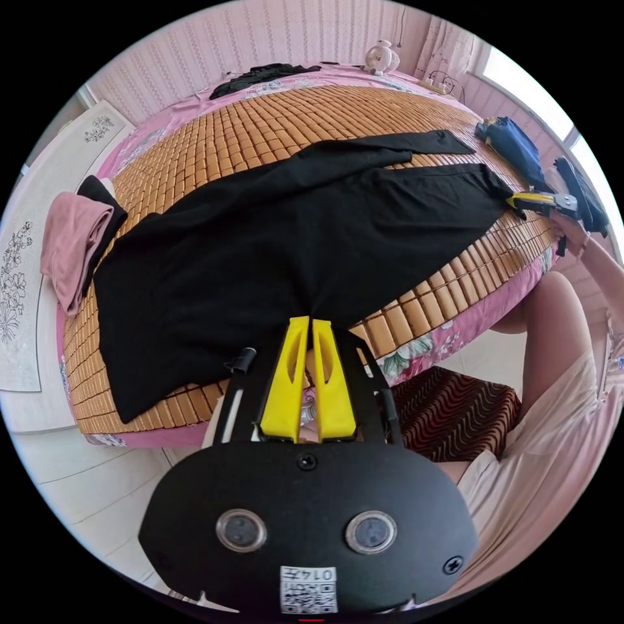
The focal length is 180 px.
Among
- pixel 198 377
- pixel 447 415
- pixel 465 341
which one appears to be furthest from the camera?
pixel 447 415

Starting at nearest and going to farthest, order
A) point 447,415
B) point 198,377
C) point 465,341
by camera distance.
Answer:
point 198,377, point 465,341, point 447,415

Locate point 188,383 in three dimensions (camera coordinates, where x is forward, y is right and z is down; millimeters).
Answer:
(230, -191, 98)

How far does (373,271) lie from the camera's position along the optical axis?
24.6 centimetres

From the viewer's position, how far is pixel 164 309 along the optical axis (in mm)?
240

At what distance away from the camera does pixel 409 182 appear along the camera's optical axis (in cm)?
27.0

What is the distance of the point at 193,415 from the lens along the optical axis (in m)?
0.23

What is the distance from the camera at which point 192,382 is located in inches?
9.00

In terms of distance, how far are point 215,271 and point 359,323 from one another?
22.2 centimetres

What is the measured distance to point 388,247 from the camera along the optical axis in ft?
0.81

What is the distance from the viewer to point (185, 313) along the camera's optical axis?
0.24m

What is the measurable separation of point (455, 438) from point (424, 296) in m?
0.37

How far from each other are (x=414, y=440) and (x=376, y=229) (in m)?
0.55

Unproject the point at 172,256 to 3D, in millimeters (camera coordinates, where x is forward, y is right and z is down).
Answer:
(250, -243, -107)

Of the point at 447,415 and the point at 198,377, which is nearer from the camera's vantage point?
the point at 198,377

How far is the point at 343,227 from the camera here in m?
0.25

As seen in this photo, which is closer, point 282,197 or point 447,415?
point 282,197

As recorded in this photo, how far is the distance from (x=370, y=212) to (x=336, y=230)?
71 millimetres

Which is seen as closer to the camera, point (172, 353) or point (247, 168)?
point (172, 353)

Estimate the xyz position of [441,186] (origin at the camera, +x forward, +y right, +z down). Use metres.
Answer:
(0.273, 0.277, -0.285)

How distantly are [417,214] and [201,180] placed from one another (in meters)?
0.46

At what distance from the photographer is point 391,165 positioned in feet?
0.93

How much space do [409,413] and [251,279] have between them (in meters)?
0.61
